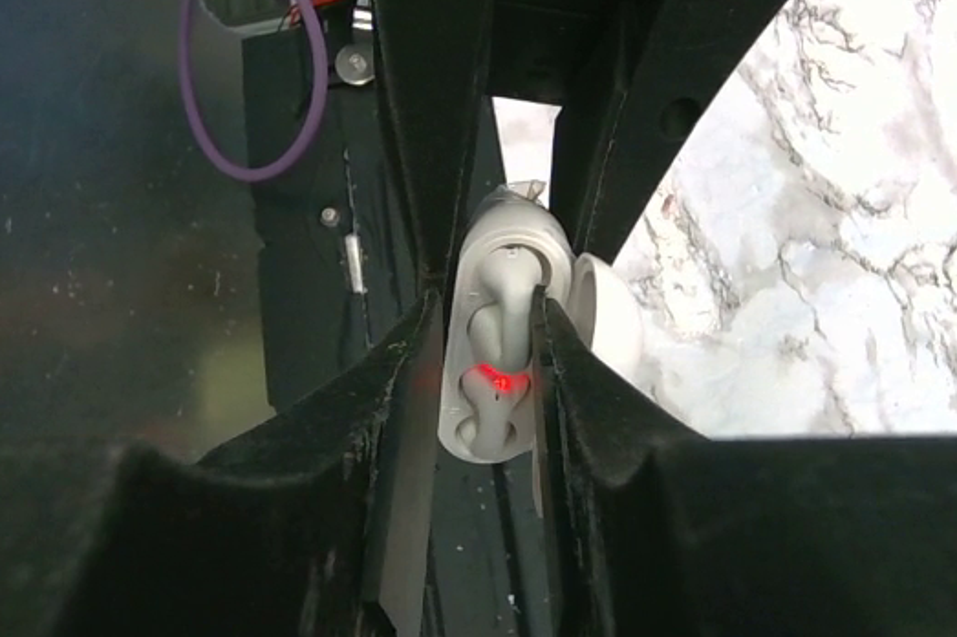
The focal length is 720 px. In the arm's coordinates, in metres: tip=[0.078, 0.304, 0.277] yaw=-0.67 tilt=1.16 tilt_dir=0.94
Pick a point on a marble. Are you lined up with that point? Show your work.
Marble: at (859, 259)
Going straight down, the gripper lands at: (486, 313)
Error right in the image: about 0.182 m
Error up in the image: about 0.069 m
Image right, in the arm's axes = (cos(yaw), sin(yaw)) = (cos(-0.67), sin(-0.67)) = (0.784, -0.621)
Image up, in the arm's axes = (-sin(yaw), cos(yaw)) = (0.621, 0.784)
Move = error right * image right + error up * image up = 0.182 * (0.784, -0.621) + 0.069 * (0.621, 0.784) = (0.186, -0.059) m
Goal = tip + move = (0.078, 0.304) + (0.186, -0.059) = (0.264, 0.245) m
Distance to move = sqrt(0.186^2 + (-0.059)^2) = 0.195 m
Lined up (within 0.02 m)? 0.195 >= 0.02, so no
